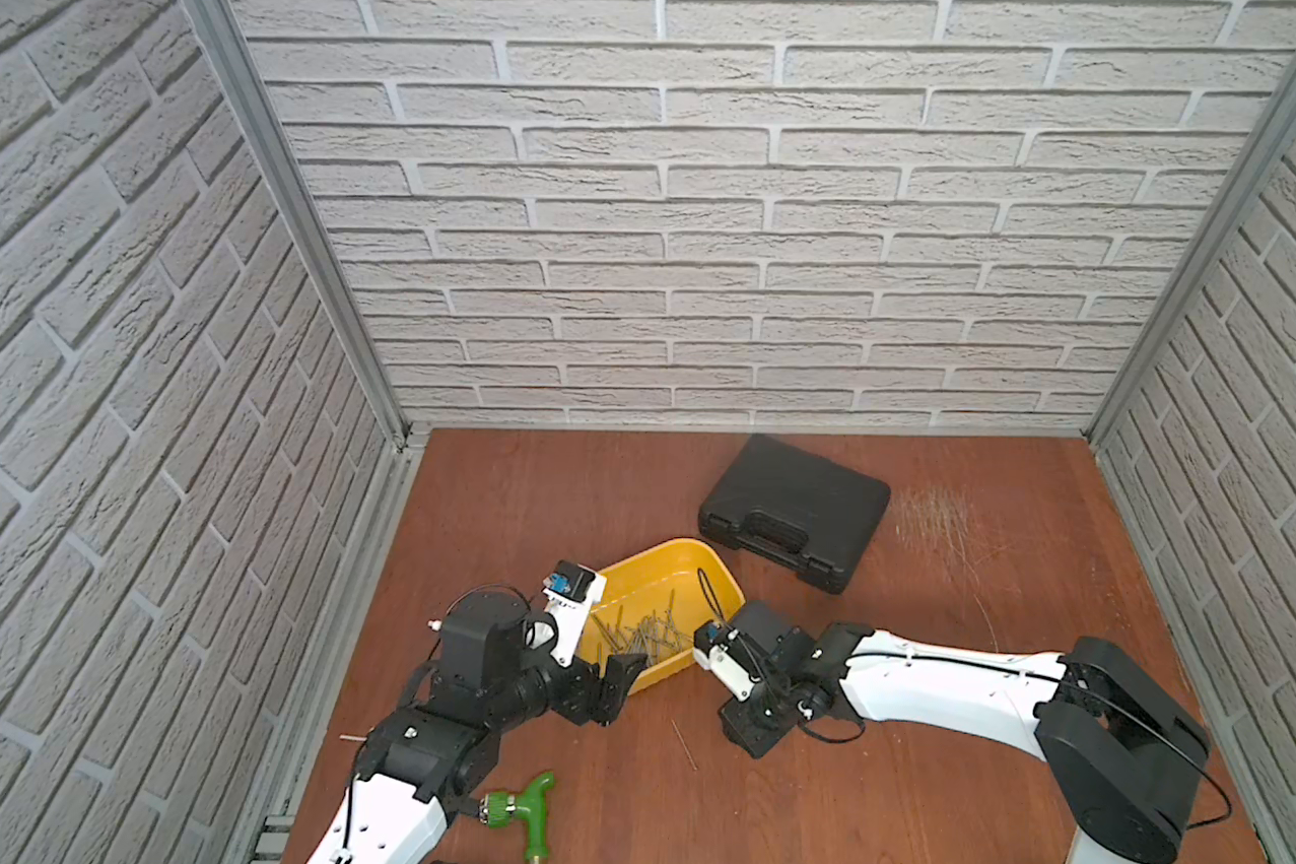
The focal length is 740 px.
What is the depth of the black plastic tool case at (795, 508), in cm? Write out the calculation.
Real size ≈ 24.1 cm
Endpoints: (721, 472), (869, 544)
Size in pixels = √((869 - 721)² + (544 - 472)²) = 165 px
Distance = focal length × real size / size in pixels = 740 × 24.1 / 165 = 108.1 cm
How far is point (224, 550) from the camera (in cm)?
83.0
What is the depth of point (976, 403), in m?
1.233
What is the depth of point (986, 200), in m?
0.960
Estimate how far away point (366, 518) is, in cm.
116.9
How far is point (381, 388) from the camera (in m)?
1.174
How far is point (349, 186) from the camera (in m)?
0.945
